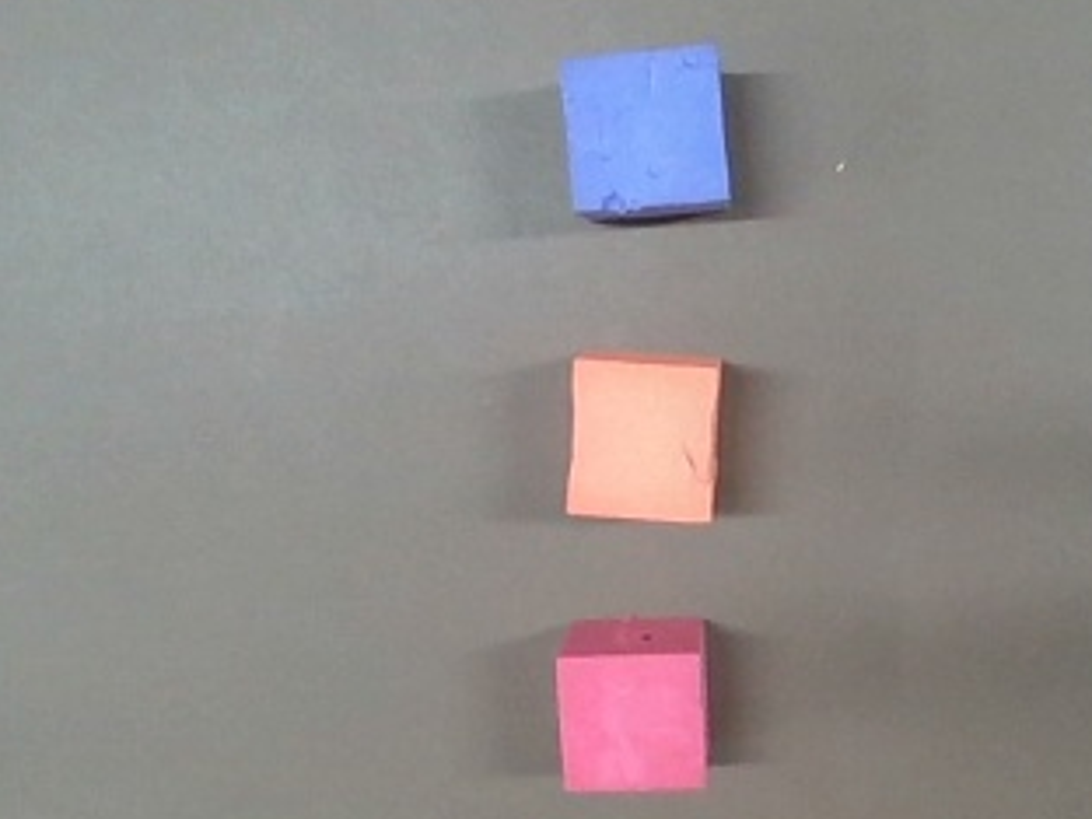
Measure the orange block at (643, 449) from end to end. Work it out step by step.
Physical span ≈ 6.5 cm
Endpoints: (640, 521), (648, 360)
Apparent span = √((648 − 640)² + (521 − 360)²) = 161 px
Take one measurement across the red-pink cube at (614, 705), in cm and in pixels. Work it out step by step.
Physical span ≈ 6.1 cm
Endpoints: (558, 705), (705, 705)
Apparent span = 705 − 558 = 147 px
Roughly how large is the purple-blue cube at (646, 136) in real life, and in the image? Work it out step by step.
Physical span ≈ 6.1 cm
Endpoints: (638, 54), (654, 214)
Apparent span = √((654 − 638)² + (214 − 54)²) = 161 px
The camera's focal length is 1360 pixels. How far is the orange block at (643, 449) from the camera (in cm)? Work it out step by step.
Depth = focal length × physical span ÷ apparent span = 1360 × 6.5 ÷ 161 = 54.9 cm
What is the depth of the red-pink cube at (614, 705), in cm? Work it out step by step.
Depth = focal length × physical span ÷ apparent span = 1360 × 6.1 ÷ 147 = 56.4 cm
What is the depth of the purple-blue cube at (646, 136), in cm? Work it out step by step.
Depth = focal length × physical span ÷ apparent span = 1360 × 6.1 ÷ 161 = 51.5 cm
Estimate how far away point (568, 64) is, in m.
0.520
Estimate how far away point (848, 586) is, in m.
0.613
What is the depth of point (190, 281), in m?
0.594
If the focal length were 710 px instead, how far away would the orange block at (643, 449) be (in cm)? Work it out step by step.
Depth = focal length × physical span ÷ apparent span = 710 × 6.5 ÷ 161 = 28.7 cm
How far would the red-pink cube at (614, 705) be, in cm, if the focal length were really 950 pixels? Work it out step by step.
Depth = focal length × physical span ÷ apparent span = 950 × 6.1 ÷ 147 = 39.4 cm
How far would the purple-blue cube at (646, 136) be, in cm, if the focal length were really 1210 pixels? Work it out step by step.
Depth = focal length × physical span ÷ apparent span = 1210 × 6.1 ÷ 161 = 45.8 cm
